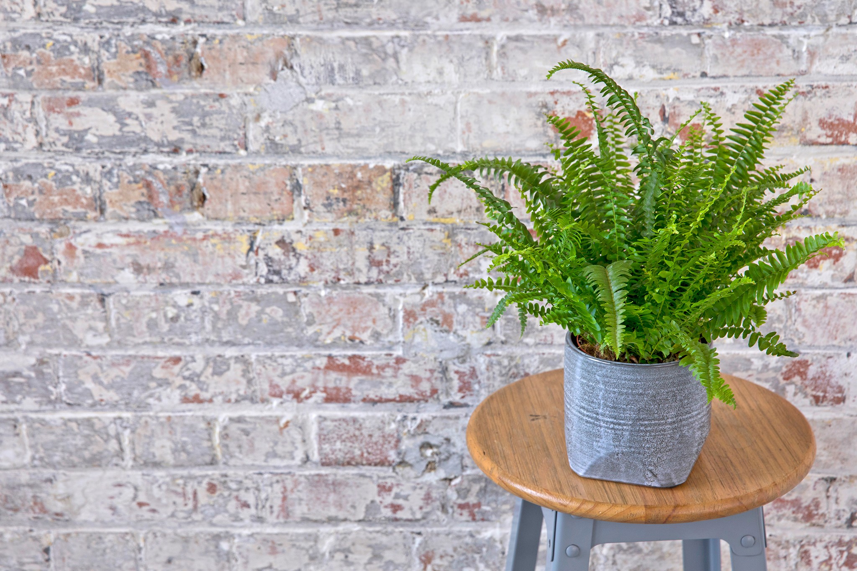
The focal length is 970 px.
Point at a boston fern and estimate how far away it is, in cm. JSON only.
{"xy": [647, 232], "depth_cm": 82.1}
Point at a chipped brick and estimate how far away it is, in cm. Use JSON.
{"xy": [144, 122], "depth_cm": 111.7}
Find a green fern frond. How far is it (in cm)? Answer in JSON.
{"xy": [612, 298], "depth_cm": 75.8}
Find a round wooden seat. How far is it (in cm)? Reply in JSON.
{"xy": [711, 488], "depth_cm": 83.6}
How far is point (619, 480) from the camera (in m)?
0.842
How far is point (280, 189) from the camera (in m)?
1.133
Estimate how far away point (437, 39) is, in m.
1.086
